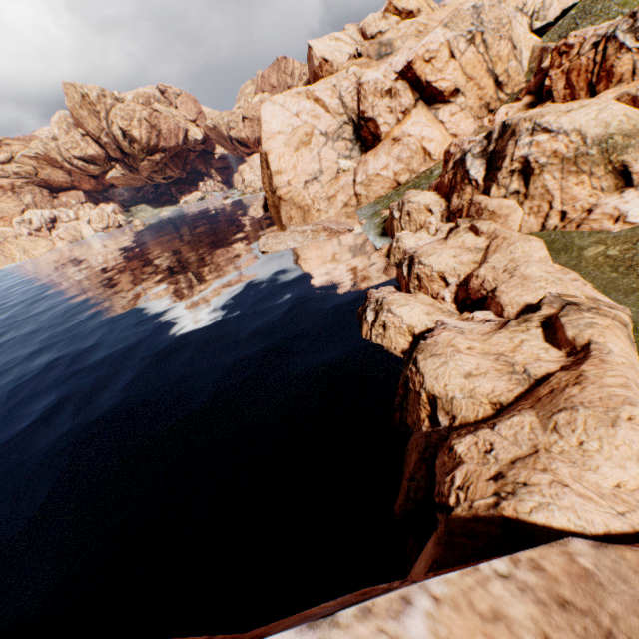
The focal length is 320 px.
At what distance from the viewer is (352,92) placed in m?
56.2

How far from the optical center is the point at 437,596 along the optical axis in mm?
4582

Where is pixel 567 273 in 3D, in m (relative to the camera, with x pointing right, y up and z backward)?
(13.46, 2.52, -17.33)

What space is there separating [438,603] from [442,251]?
66.2ft

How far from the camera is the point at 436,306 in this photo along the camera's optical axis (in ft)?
66.9

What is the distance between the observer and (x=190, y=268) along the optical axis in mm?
47031

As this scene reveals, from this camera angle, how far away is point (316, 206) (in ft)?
174

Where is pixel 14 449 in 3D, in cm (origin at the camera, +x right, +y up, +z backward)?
(-1923, -821, -2014)

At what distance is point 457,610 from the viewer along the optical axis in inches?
176

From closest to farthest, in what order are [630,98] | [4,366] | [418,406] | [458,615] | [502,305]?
[458,615] → [418,406] → [502,305] → [630,98] → [4,366]

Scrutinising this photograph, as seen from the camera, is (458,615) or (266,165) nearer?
(458,615)

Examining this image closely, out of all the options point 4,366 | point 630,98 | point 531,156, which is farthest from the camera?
point 4,366

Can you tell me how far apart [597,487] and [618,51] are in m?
50.6

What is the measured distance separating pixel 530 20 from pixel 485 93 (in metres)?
22.7

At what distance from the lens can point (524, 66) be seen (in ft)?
182

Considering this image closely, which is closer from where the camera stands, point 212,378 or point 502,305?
point 502,305

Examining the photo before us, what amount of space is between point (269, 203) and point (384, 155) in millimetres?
24772

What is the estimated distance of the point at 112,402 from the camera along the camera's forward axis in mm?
21859

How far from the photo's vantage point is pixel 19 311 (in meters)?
50.3

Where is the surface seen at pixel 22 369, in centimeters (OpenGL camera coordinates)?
(-2825, -480, -3039)

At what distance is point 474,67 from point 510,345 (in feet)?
188

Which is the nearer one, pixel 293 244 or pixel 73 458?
pixel 73 458

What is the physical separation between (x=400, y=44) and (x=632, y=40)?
34736 millimetres
